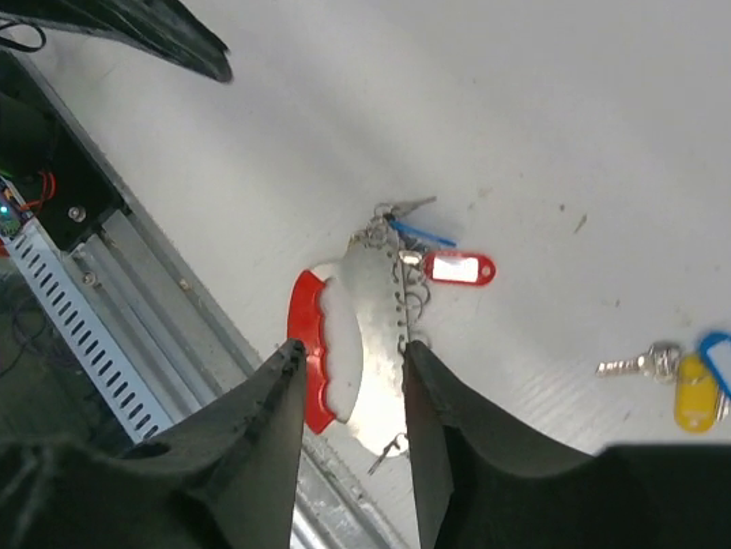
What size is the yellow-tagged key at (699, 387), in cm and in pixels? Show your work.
Real size ≈ 4.3 cm
Opposite edges: (695, 432), (702, 363)
Size in the image = sqrt((702 - 695)^2 + (432 - 363)^2) = 69 px
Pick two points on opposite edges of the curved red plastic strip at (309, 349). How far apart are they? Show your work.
Real size ≈ 11.6 cm
Opposite edges: (303, 271), (316, 432)
Size in the image = sqrt((316 - 303)^2 + (432 - 271)^2) = 162 px
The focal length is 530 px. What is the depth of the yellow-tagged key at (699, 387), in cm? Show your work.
Distance = focal length * real size / size in the image = 530 * 4.3 / 69 = 33.0 cm
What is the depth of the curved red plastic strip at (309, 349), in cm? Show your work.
Distance = focal length * real size / size in the image = 530 * 11.6 / 162 = 38.0 cm
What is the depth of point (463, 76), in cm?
38.1
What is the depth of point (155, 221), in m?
0.431
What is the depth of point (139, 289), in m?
0.432
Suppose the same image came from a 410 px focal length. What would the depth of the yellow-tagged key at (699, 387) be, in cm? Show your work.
Distance = focal length * real size / size in the image = 410 * 4.3 / 69 = 25.6 cm
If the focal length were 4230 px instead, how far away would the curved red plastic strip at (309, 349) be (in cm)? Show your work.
Distance = focal length * real size / size in the image = 4230 * 11.6 / 162 = 302.9 cm
